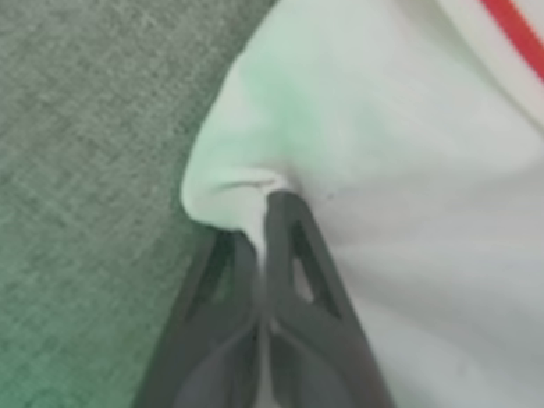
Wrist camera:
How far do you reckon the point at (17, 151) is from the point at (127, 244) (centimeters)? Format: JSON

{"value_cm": 2.0}

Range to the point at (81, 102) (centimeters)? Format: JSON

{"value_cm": 9.7}

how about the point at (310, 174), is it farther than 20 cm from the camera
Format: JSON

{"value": false}

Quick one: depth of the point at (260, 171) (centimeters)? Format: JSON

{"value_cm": 10.0}

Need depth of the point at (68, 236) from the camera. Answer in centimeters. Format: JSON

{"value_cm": 9.9}

